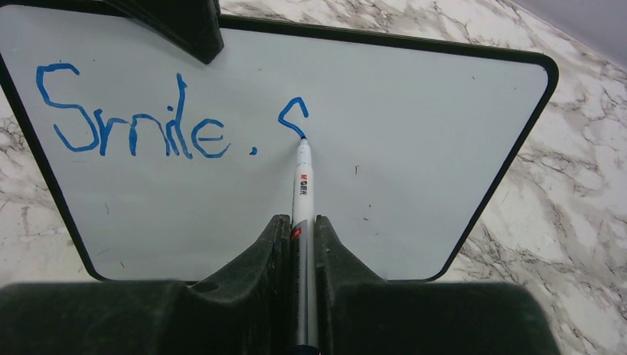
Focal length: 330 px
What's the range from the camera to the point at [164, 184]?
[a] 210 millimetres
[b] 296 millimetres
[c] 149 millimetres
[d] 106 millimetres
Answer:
[a]
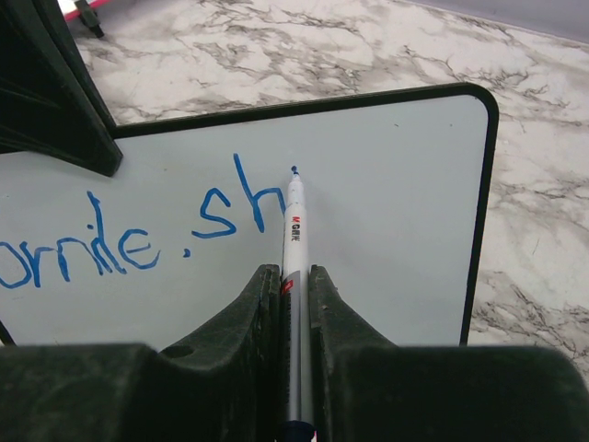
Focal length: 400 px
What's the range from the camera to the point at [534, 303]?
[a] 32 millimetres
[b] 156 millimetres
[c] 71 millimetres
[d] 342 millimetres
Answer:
[d]
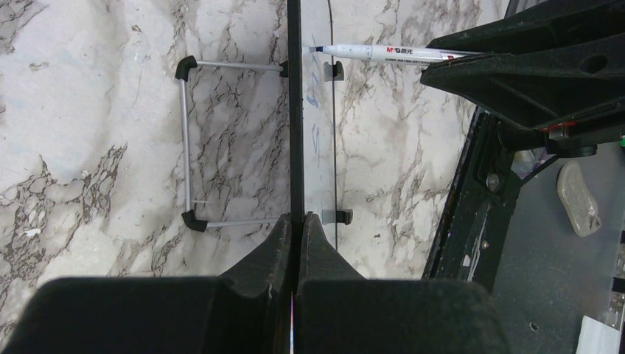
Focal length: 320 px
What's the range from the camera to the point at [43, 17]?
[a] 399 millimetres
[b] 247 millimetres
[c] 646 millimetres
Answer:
[b]
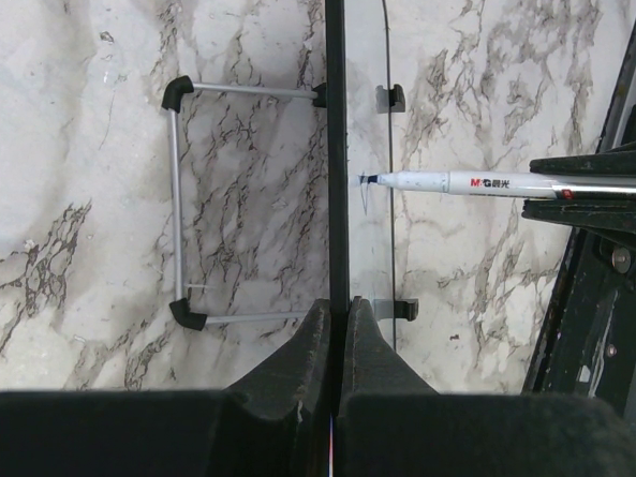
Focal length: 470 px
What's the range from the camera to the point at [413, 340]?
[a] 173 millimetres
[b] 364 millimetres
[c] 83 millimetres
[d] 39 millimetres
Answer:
[b]
